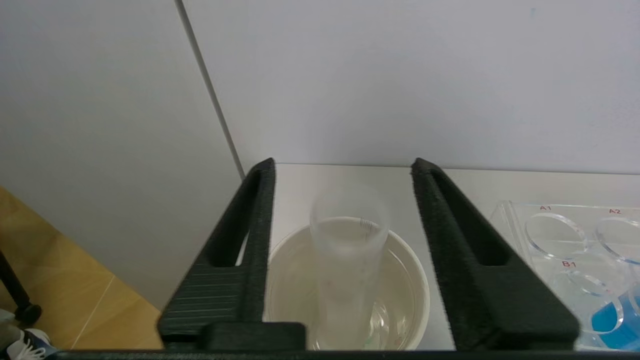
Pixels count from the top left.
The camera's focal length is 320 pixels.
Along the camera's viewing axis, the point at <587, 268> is 23cm out.
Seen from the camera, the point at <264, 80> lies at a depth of 29cm.
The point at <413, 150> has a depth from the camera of 32cm.
